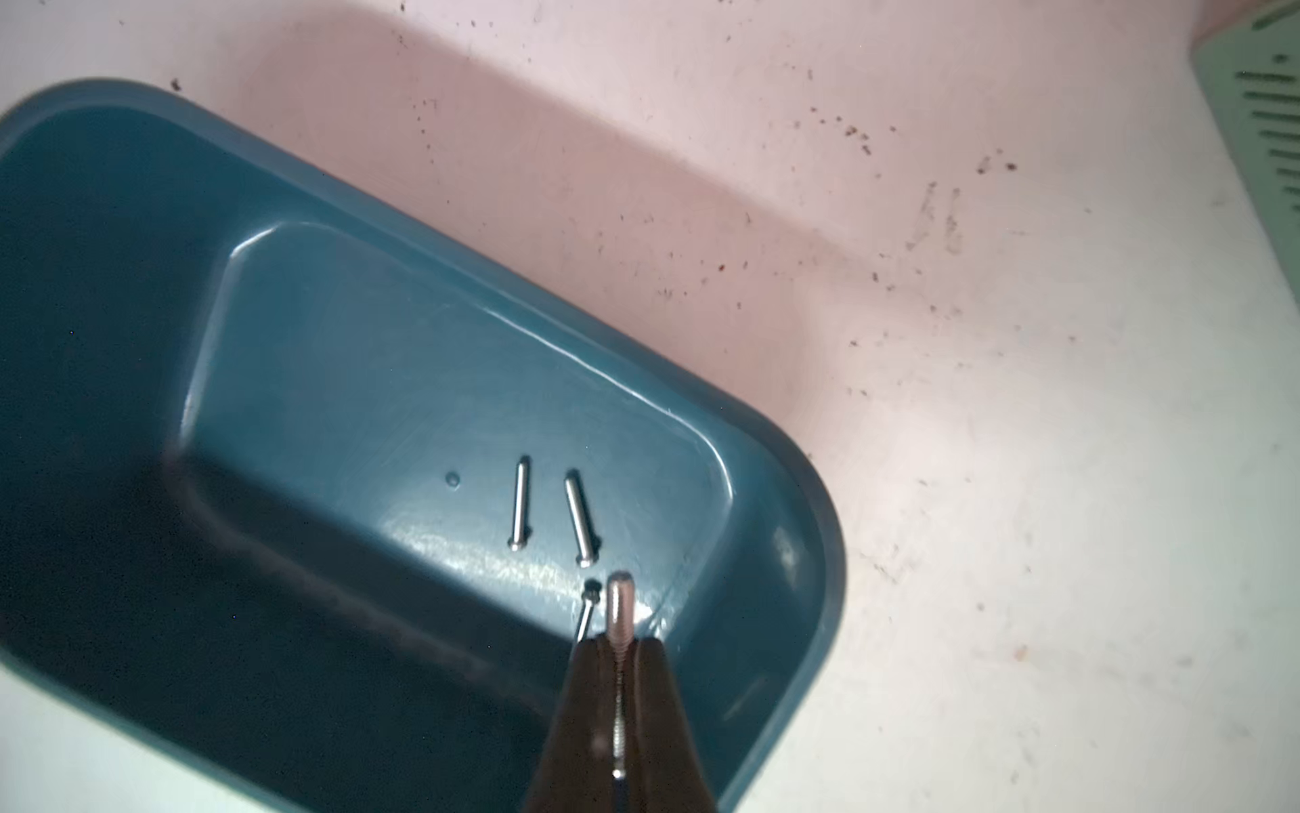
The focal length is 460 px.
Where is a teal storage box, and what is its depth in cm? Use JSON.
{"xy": [126, 281], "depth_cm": 15.7}
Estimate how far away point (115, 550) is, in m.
0.17
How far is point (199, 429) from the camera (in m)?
0.19
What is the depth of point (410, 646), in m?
0.19
